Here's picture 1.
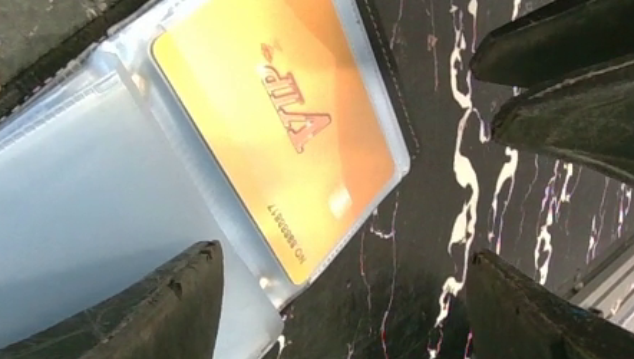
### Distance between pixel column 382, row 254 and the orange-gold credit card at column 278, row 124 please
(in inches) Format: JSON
{"estimate_in": 3.5}

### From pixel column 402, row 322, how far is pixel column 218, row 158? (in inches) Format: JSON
{"estimate_in": 5.3}

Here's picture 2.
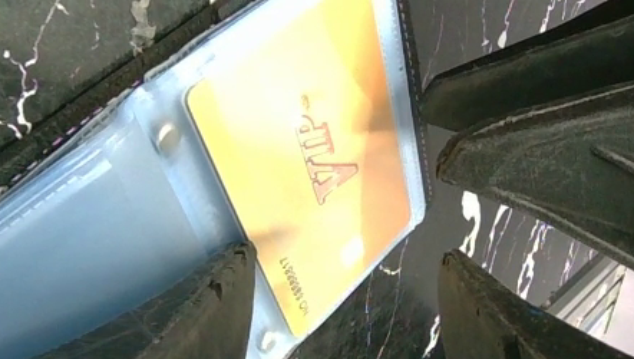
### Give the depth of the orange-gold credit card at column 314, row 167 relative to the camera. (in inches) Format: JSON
{"estimate_in": 6.0}

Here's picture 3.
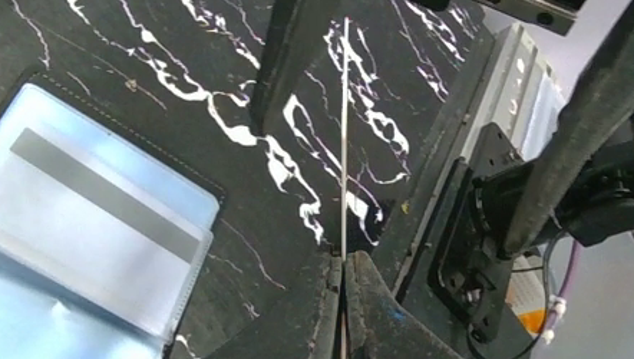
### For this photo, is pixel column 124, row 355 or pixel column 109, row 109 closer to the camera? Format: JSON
{"estimate": "pixel column 124, row 355"}

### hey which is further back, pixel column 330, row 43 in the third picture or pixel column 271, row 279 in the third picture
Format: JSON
{"estimate": "pixel column 330, row 43 in the third picture"}

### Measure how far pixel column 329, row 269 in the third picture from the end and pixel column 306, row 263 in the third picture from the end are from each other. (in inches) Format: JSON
{"estimate_in": 1.1}

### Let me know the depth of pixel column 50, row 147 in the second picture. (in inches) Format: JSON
{"estimate_in": 4.2}

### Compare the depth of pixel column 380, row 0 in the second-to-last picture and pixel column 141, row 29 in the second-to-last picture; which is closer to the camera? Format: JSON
{"estimate": "pixel column 141, row 29 in the second-to-last picture"}

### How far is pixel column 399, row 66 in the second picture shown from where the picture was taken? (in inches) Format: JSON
{"estimate_in": 6.5}

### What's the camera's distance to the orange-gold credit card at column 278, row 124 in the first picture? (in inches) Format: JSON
{"estimate_in": 6.6}

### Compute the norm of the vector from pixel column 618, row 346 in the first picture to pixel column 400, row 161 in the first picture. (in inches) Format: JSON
{"estimate_in": 5.2}

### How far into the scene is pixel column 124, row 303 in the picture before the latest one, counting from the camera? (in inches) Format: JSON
{"estimate_in": 4.7}

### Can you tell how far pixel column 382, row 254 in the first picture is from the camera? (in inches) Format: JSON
{"estimate_in": 9.3}

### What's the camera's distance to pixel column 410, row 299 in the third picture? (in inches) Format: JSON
{"estimate_in": 15.3}

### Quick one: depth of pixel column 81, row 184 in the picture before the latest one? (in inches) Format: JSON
{"estimate_in": 4.2}

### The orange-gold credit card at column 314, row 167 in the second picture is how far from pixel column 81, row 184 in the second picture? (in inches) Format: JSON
{"estimate_in": 2.4}

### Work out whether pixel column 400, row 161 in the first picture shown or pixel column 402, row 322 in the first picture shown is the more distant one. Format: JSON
{"estimate": "pixel column 402, row 322 in the first picture shown"}

